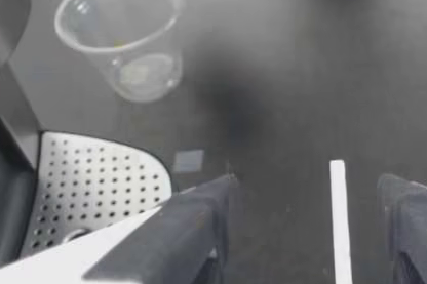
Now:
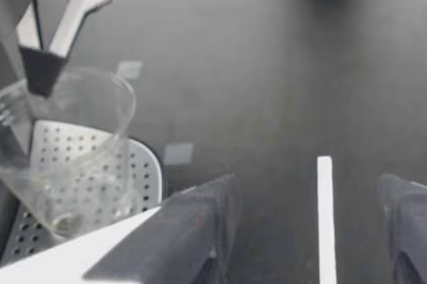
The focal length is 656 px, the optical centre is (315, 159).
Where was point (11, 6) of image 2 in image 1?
[8, 28]
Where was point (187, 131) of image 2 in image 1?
[196, 136]
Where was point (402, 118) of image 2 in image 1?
[415, 117]
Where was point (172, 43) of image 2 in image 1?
[178, 44]
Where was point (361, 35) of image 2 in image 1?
[371, 30]
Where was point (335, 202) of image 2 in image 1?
[348, 207]
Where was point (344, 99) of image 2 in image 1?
[355, 99]
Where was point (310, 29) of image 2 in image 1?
[318, 25]
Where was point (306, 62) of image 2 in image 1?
[315, 60]
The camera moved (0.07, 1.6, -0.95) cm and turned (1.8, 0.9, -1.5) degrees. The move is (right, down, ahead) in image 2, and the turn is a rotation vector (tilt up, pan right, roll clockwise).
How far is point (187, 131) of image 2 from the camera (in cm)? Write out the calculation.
Same point in image 1: (196, 136)
Lens distortion: small
Without the rotation = (196, 136) rotated by (-1.8, -0.9, 1.5) degrees = (186, 153)
Shift in y = 153 - 131 = 22 px
Pixels from centre = 153 - 159 = -6 px
Depth = (focal length * move down - pixels from centre * move ahead) / shift = (656 * 1.6 - (-6) * (-0.95)) / 22 = (1049.6 - 5.7) / 22 = 1043.9 / 22 = 47.5 cm
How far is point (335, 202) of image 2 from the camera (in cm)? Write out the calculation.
Same point in image 1: (348, 207)
Lens distortion: small
Without the rotation = (348, 207) rotated by (-1.8, -0.9, 1.5) degrees = (336, 228)
Shift in y = 228 - 202 = 26 px
Pixels from centre = 228 - 159 = 69 px
Depth = (focal length * move down - pixels from centre * move ahead) / shift = (656 * 1.6 - 69 * (-0.95)) / 26 = (1049.6 - (-65.55)) / 26 = 1115.15 / 26 = 42.9 cm
